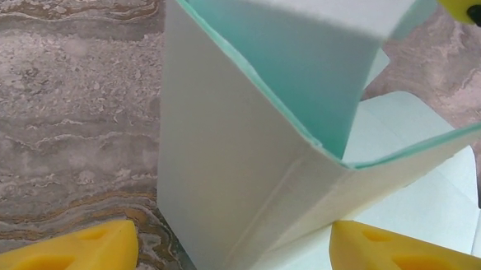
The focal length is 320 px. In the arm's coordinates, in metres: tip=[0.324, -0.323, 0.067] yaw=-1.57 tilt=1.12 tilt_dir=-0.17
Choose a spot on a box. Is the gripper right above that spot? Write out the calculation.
Box: at (241, 167)
Where the gripper would land: (233, 238)
Error right in the picture ≈ -0.010 m (as if seen from straight overhead; perspective puts the point's pixel right of the landing spot)
Error up in the picture ≈ 0.004 m
Picture right, in the arm's axes = (cos(yaw), sin(yaw)) = (cos(-1.57), sin(-1.57)) = (0.001, -1.000)
Picture up, in the arm's axes = (-sin(yaw), cos(yaw)) = (1.000, 0.001)
Move = error right × picture right + error up × picture up = -0.010 × (0.001, -1.000) + 0.004 × (1.000, 0.001) = (0.004, 0.010) m
Goal = tip + move = (0.324, -0.323) + (0.004, 0.010) = (0.328, -0.313) m
Distance to move = √(0.004² + 0.010²) = 0.011 m
Lined up (within 0.02 m)? 0.011 < 0.02, so yes
